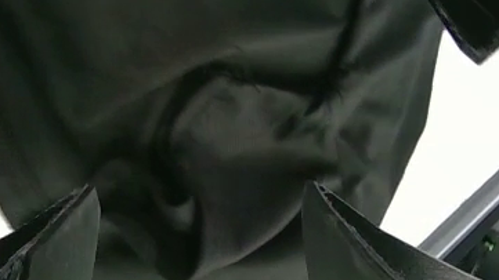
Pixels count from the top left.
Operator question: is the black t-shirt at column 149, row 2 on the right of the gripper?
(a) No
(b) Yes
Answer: (a) No
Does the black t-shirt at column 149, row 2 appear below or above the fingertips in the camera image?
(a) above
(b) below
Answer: (a) above
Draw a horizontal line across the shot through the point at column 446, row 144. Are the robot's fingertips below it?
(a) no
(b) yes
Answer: (b) yes
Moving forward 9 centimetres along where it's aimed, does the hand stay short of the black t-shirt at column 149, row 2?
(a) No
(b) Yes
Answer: (a) No
